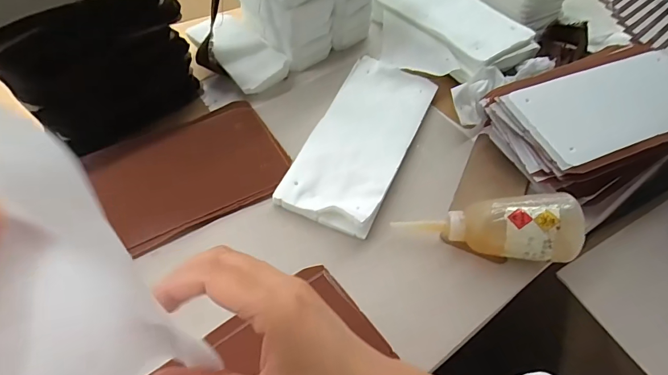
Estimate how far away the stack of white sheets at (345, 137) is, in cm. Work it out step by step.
Endpoints: (394, 68), (319, 223)
Physical size ≈ 20.6 cm
Apparent size = √((394 - 319)² + (223 - 68)²) = 172 px
Focal length ≈ 410 px
Distance = focal length × physical size / apparent size = 410 × 20.6 / 172 = 49.1 cm
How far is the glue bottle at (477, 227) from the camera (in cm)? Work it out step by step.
Endpoints: (391, 225), (585, 225)
Physical size ≈ 19.4 cm
Apparent size = 585 - 391 = 194 px
Distance = focal length × physical size / apparent size = 410 × 19.4 / 194 = 41.0 cm
